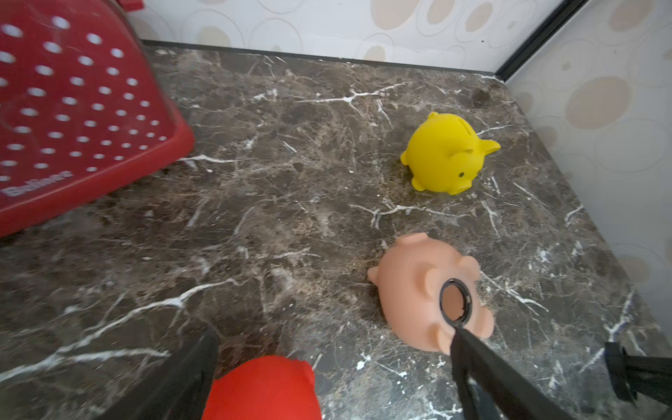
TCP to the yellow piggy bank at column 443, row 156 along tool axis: 10.6 inches
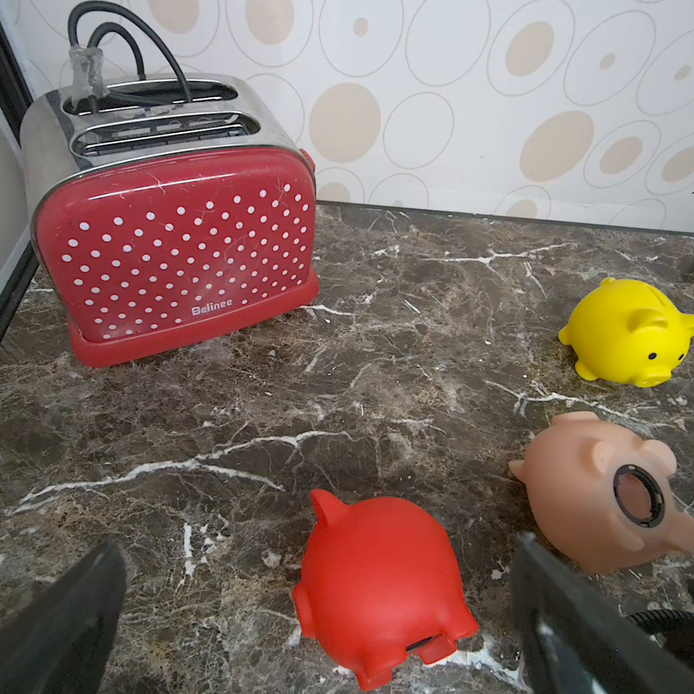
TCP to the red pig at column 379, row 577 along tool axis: 3.8 inches
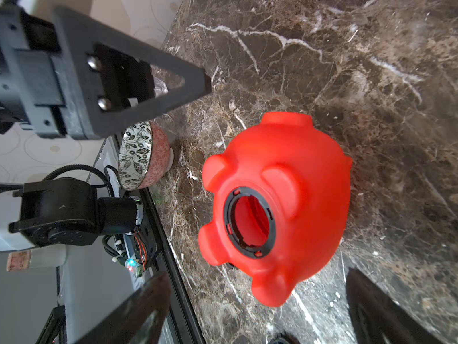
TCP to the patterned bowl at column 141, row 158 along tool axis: 10.8 inches
